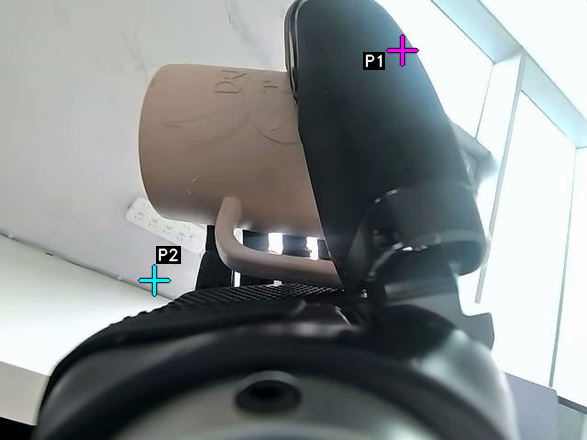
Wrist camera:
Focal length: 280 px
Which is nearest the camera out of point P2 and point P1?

point P1

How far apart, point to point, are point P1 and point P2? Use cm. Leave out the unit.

80.6

